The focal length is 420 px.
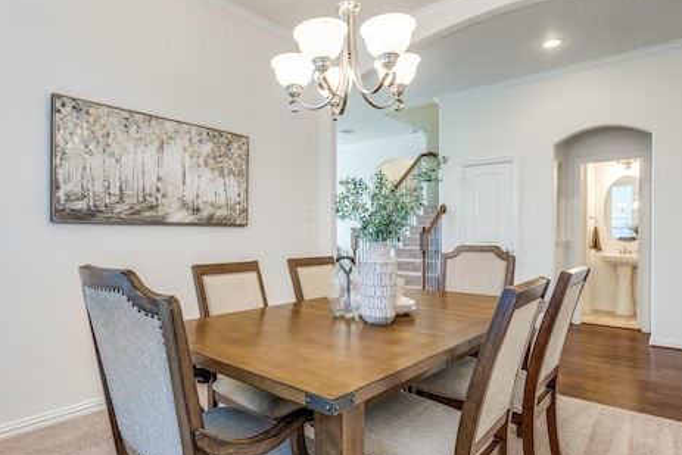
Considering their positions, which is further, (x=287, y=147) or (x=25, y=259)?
(x=287, y=147)

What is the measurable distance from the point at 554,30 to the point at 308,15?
225cm

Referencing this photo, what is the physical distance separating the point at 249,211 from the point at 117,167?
112 centimetres

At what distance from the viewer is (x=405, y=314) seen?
1.93m

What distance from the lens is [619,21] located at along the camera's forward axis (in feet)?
12.8

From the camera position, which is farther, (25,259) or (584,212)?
(584,212)

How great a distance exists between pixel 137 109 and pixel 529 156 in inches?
169

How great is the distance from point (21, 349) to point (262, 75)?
2636mm

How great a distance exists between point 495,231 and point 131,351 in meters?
5.02

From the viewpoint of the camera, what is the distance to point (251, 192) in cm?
339

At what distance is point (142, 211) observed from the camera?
8.54ft

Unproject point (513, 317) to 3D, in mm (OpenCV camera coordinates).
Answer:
(443, 236, 1137)

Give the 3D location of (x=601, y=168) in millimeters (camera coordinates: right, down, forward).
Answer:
(3566, -808, 6183)

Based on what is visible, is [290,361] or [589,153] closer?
[290,361]

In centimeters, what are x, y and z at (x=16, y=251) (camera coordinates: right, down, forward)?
(-174, 13, 209)

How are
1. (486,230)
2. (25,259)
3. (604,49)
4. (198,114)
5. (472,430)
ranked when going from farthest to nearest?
(486,230) → (604,49) → (198,114) → (25,259) → (472,430)

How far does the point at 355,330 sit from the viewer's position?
1604 mm

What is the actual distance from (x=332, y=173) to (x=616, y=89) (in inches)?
125

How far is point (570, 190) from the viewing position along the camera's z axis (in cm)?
560

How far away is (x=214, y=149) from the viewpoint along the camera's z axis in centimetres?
305

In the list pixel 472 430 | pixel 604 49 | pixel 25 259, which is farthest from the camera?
pixel 604 49

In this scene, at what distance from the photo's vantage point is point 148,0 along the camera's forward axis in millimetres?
2732

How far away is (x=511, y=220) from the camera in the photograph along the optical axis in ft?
17.2
